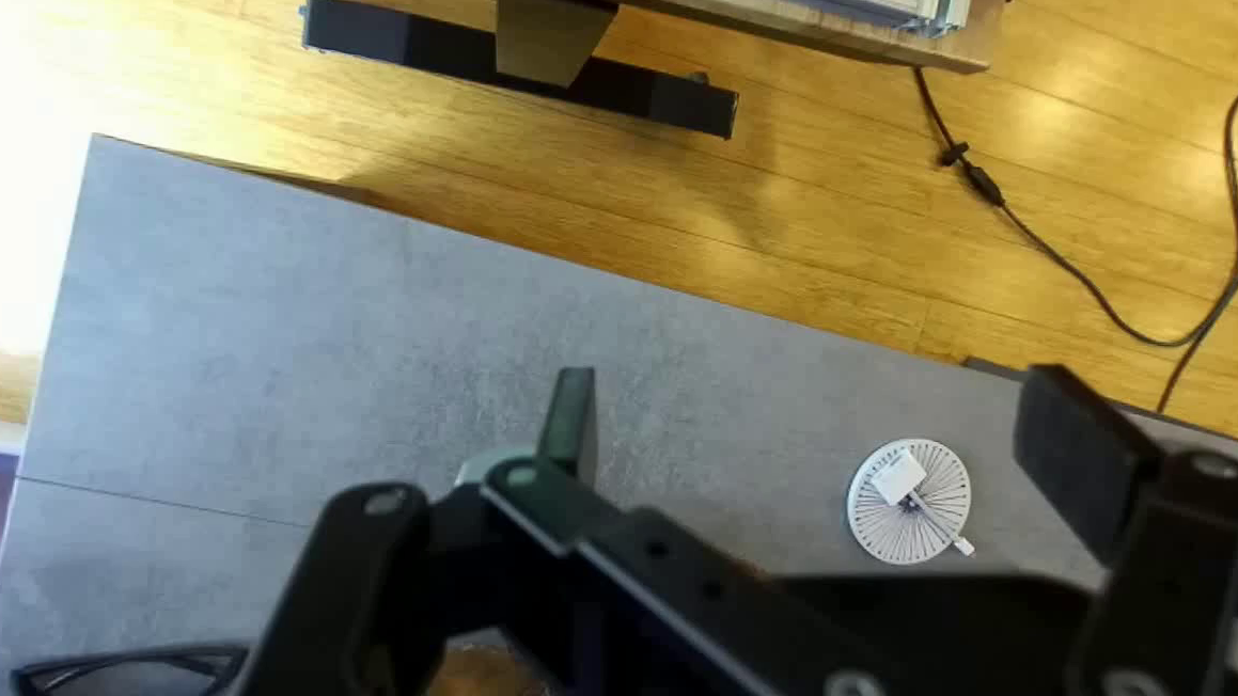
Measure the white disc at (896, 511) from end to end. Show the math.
Actual size ≈ 10.5 cm
Opposite edges: (863, 546), (955, 453)
Size in the image = √((955 − 863)² + (546 − 453)²) = 131 px
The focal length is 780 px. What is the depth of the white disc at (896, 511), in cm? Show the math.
Depth = focal length × actual size ÷ size in the image = 780 × 10.5 ÷ 131 = 62.5 cm
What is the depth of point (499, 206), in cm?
131.2
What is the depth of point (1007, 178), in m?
1.48
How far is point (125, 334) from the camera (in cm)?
49.8
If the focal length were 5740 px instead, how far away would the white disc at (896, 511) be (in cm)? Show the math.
Depth = focal length × actual size ÷ size in the image = 5740 × 10.5 ÷ 131 = 460.1 cm
